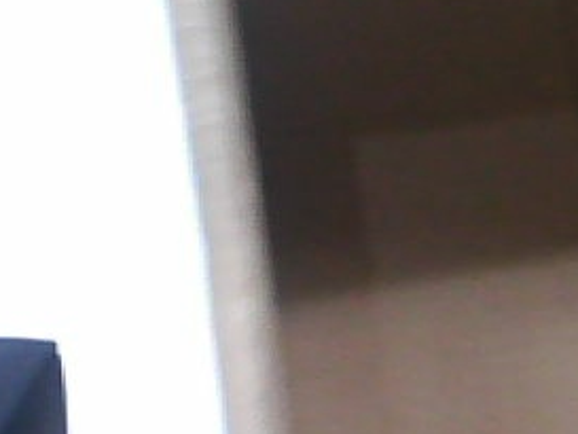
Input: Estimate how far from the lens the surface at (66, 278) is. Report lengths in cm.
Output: 34.9 cm
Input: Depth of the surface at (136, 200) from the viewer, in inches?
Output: 13.8 in
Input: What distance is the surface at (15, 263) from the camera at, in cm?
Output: 35.2 cm
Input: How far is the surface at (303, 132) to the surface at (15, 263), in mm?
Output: 118 mm
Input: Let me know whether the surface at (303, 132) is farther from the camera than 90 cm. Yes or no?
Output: no
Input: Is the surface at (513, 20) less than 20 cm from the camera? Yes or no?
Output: no
